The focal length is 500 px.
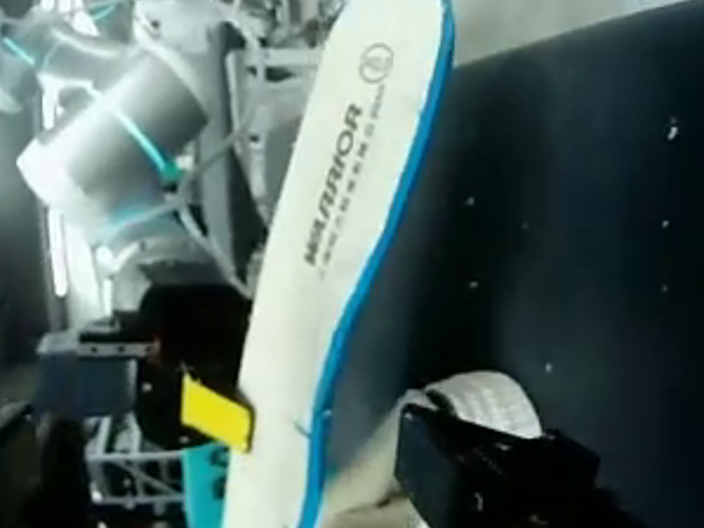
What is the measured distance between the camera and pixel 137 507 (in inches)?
152.57

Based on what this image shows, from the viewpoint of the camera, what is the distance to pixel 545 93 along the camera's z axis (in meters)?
0.19

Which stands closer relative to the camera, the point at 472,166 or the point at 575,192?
the point at 575,192

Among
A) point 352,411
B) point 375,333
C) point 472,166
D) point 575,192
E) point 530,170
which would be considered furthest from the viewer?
point 352,411

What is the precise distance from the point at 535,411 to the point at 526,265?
2.53 inches

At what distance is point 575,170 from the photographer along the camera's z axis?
0.591 ft

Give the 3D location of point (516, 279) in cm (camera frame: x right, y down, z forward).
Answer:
(7.7, 0.7, 22.2)

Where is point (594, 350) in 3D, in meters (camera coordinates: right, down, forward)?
(0.096, 0.033, 0.175)

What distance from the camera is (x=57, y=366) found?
1719mm

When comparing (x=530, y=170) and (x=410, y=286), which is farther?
(x=410, y=286)

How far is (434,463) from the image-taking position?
95 millimetres

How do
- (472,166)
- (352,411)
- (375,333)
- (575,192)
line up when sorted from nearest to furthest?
(575,192) < (472,166) < (375,333) < (352,411)

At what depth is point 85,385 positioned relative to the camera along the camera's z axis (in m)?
1.78

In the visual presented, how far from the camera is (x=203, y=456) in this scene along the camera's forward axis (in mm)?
525

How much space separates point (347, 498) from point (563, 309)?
158 mm

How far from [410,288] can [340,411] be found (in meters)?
0.20

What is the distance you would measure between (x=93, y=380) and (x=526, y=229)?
1.99 metres

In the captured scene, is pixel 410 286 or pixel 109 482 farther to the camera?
pixel 109 482

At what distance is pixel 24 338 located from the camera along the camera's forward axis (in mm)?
4466

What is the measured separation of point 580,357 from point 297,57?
134.4cm

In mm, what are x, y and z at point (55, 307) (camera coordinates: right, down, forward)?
(-3123, 500, 4612)

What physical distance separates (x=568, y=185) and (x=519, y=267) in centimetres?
4.9

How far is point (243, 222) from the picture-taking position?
4.442 ft
